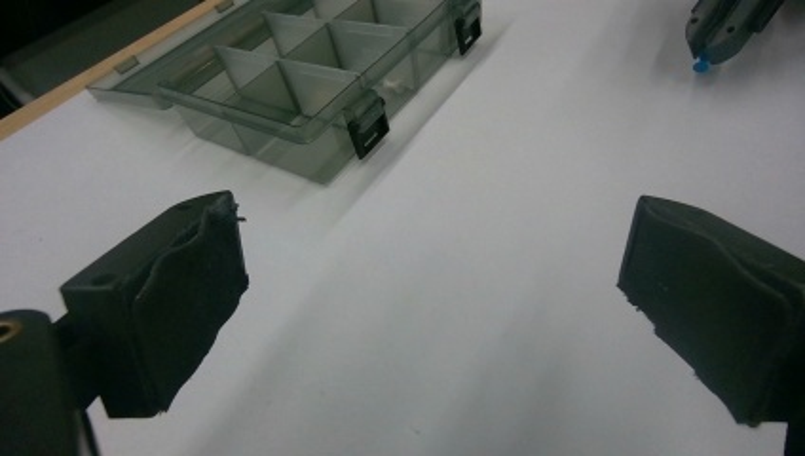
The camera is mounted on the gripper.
Can you estimate how wide the black latch at column 367, row 118 actually is? (Unit: centimetres) Answer: 2.6
How far does the camera sit from the black latch at column 367, row 118? (Unit: centimetres) Answer: 22.0
